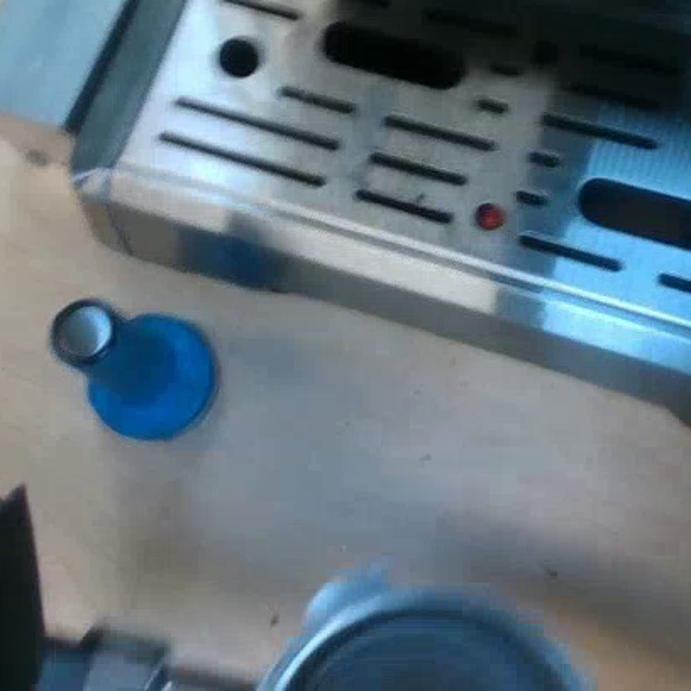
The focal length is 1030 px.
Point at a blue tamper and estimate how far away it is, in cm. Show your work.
Position in the image: (138, 370)
Endpoints: (118, 432), (144, 314)
Size in the image = √((144 − 118)² + (432 − 314)²) = 121 px
Physical size ≈ 4.6 cm
Depth = focal length × physical size ÷ size in the image = 1030 × 4.6 ÷ 121 = 39.2 cm
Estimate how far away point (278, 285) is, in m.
0.403
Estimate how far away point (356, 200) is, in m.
0.368
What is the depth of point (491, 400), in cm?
39.6
